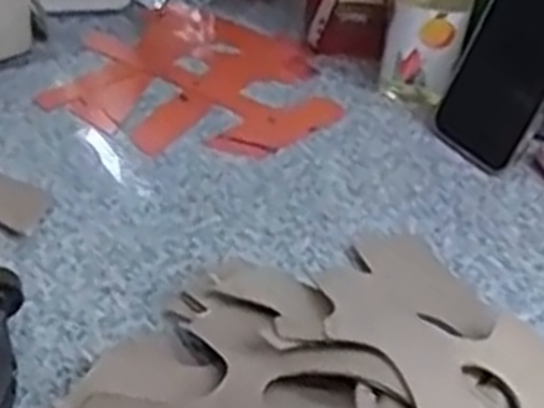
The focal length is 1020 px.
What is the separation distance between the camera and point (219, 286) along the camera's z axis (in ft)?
1.868

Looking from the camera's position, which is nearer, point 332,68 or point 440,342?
point 440,342

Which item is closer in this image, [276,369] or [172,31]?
[276,369]

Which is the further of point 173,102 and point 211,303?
point 173,102

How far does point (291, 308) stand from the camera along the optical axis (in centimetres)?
54.9

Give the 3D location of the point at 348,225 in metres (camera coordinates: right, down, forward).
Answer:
(0.049, 0.014, 0.660)

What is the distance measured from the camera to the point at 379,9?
782 mm

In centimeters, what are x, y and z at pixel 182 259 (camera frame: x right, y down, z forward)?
(-5.4, 3.3, 61.4)

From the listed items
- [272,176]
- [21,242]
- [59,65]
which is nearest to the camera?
[21,242]

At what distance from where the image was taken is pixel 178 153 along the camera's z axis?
693mm

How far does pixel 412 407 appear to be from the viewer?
1.569 ft

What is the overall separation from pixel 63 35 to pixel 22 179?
200mm

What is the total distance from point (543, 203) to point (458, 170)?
0.195 ft

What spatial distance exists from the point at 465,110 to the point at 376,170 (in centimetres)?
7.8

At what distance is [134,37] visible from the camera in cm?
82.6

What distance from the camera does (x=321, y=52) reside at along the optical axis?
803mm

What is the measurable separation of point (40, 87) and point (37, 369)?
263 millimetres

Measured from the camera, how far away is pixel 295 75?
781 mm

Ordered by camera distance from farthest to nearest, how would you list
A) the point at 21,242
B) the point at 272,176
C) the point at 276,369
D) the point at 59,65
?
the point at 59,65, the point at 272,176, the point at 21,242, the point at 276,369

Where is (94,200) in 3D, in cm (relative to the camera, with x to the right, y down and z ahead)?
(-11.4, -0.2, 64.5)

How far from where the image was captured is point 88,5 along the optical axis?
0.826 meters

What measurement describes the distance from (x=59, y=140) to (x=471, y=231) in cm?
27.9

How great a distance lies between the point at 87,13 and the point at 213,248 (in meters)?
0.297
